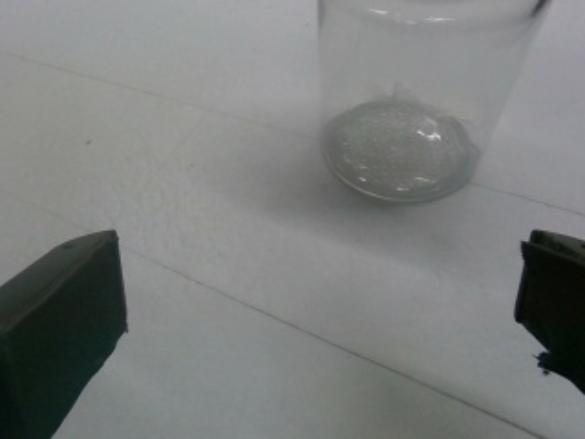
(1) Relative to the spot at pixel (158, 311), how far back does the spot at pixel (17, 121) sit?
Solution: 7.4 centimeters
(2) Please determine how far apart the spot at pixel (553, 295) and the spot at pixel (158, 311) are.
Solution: 13.2 centimeters
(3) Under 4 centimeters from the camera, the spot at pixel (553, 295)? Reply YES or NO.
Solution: NO
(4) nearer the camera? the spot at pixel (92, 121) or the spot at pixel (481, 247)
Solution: the spot at pixel (481, 247)
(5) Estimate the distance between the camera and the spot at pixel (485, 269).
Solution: 15.8 centimeters
